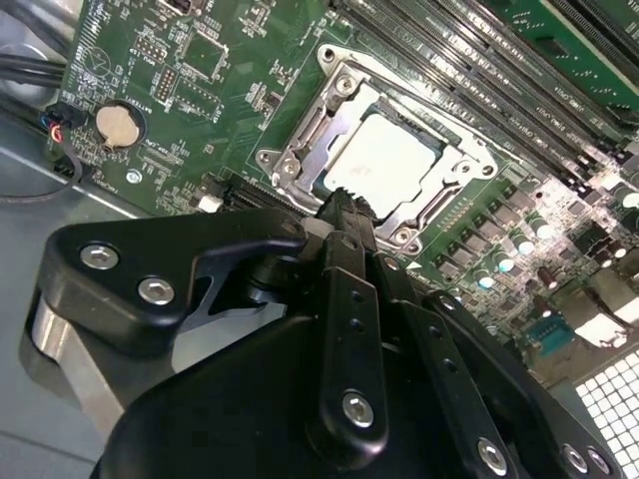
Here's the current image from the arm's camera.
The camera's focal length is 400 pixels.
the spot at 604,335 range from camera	21 cm.
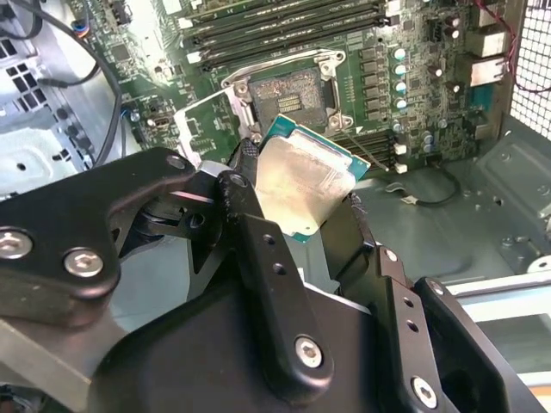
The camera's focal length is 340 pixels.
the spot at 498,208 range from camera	25 cm.
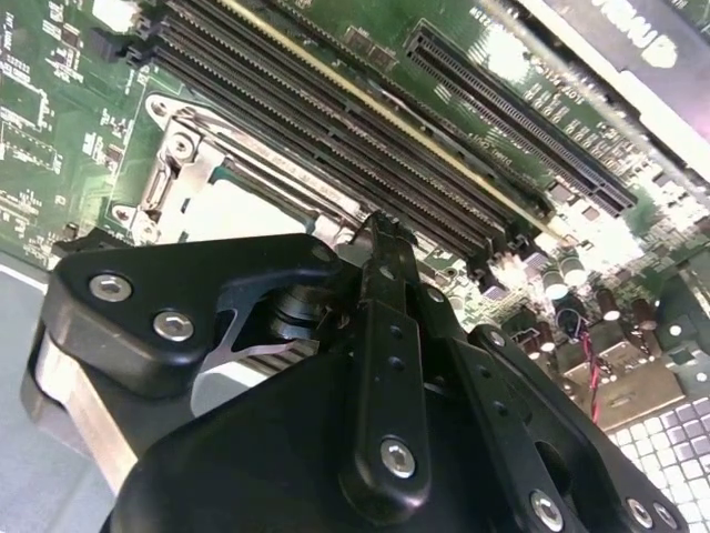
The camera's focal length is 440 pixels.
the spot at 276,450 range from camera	6 cm.
